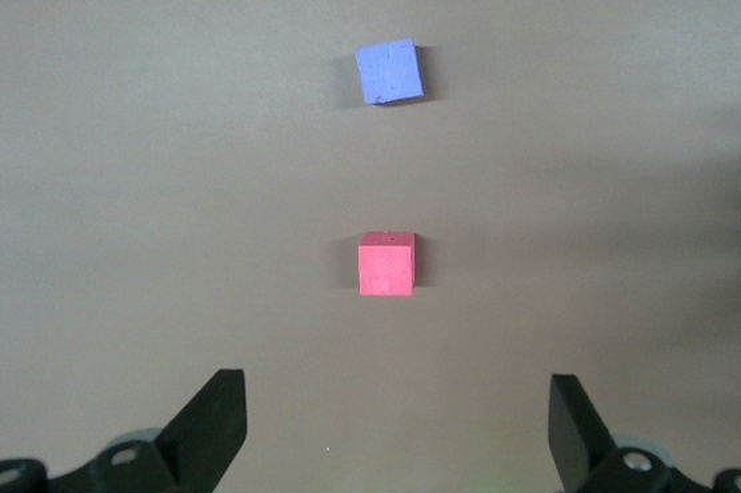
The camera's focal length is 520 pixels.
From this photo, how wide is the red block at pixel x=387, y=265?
6.5 centimeters
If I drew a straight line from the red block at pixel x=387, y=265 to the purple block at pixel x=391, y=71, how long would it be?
21.4 centimeters
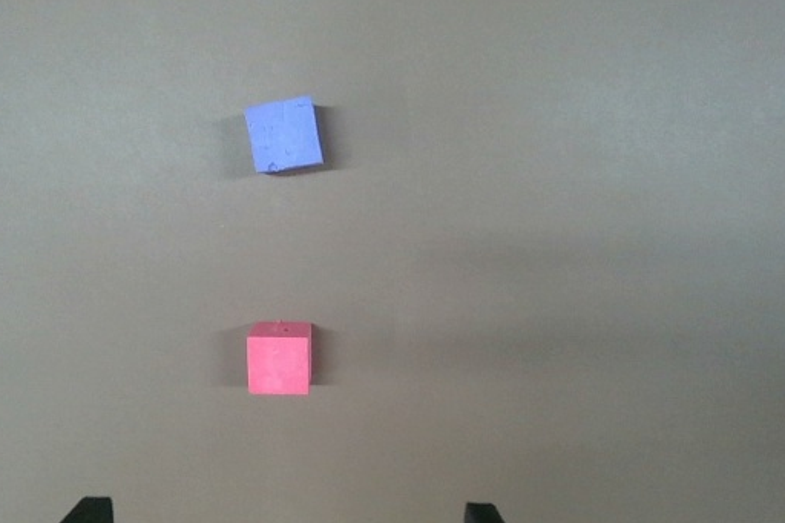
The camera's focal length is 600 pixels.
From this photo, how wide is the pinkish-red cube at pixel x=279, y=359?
6.5 centimeters
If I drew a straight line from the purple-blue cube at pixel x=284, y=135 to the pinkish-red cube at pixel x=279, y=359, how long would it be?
21.2 centimeters
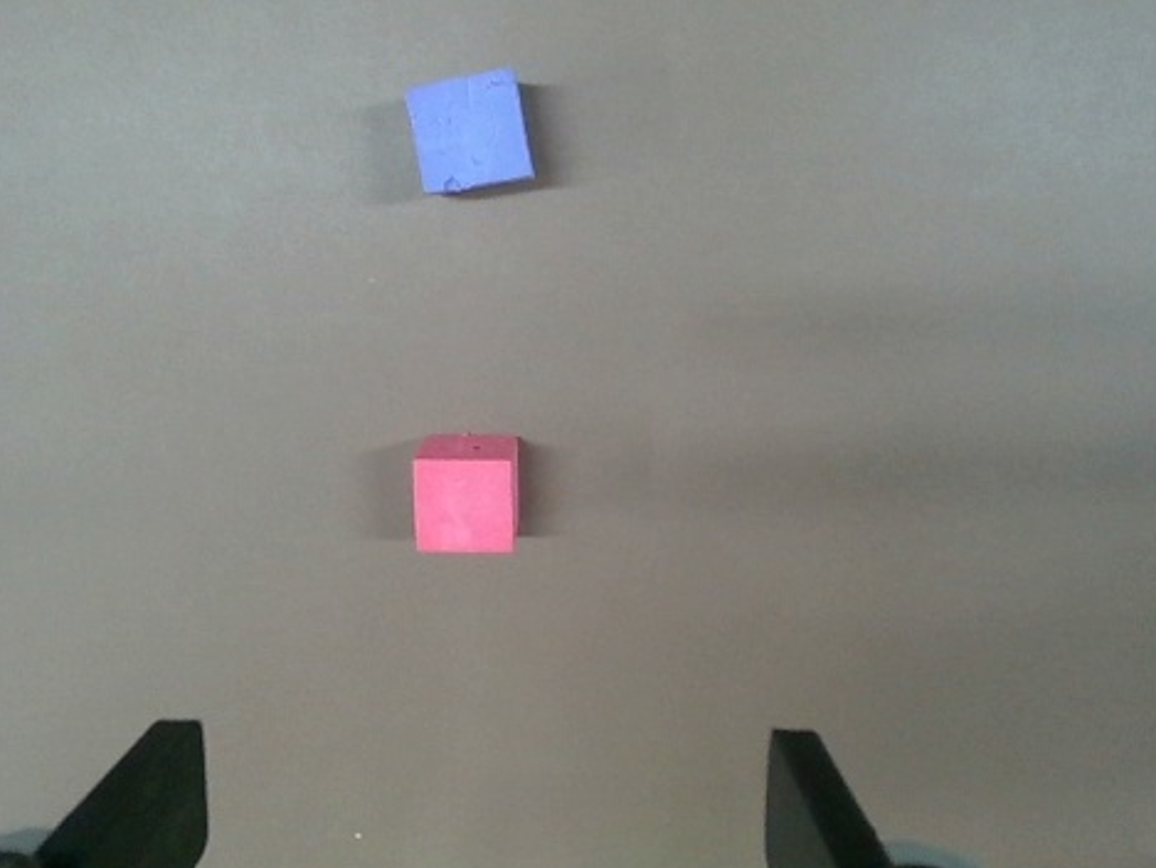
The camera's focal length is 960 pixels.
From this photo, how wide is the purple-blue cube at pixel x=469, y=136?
6.3 centimeters
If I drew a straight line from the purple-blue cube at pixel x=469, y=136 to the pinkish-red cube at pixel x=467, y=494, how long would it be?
20.8 centimeters
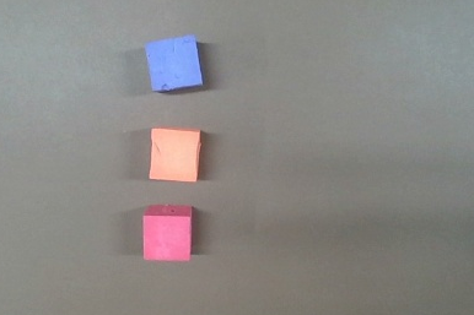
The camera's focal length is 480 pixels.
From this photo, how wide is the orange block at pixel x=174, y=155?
6.1 centimeters
